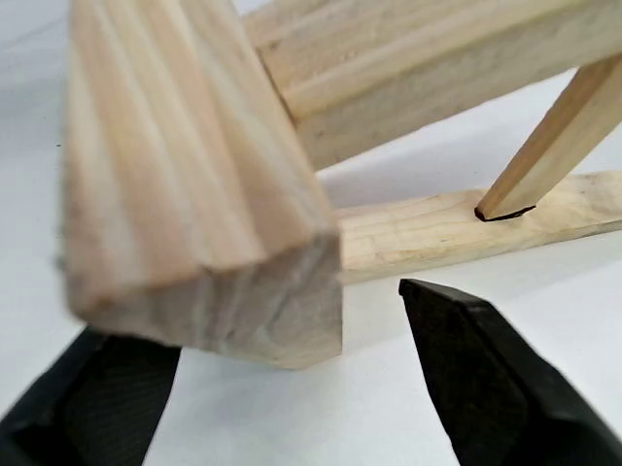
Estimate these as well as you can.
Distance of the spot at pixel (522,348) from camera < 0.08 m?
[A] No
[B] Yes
B
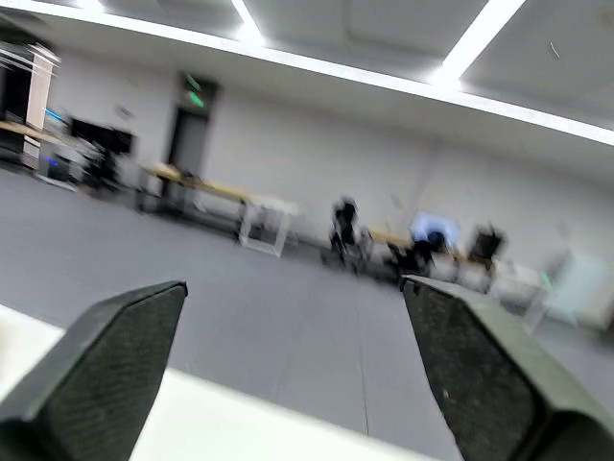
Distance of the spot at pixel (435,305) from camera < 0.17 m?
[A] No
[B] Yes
B
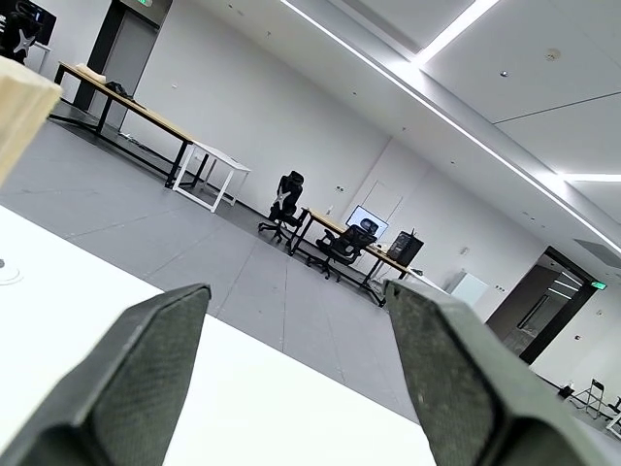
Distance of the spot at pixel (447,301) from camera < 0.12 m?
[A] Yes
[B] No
A
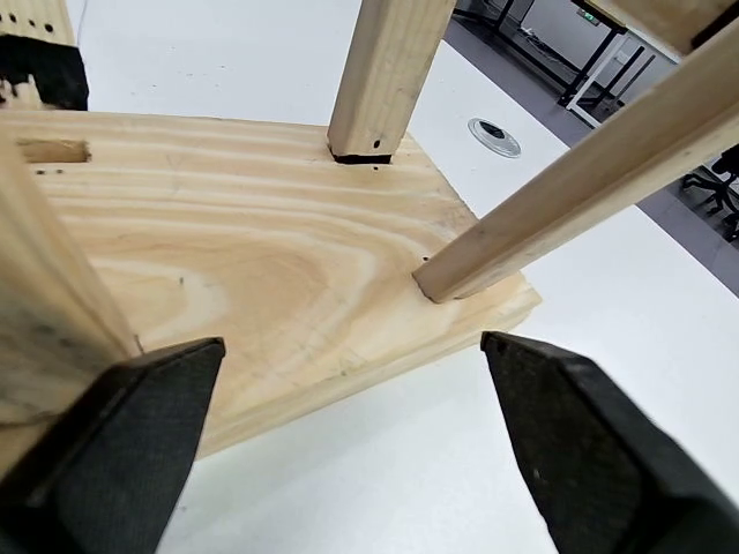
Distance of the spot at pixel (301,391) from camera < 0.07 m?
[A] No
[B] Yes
A
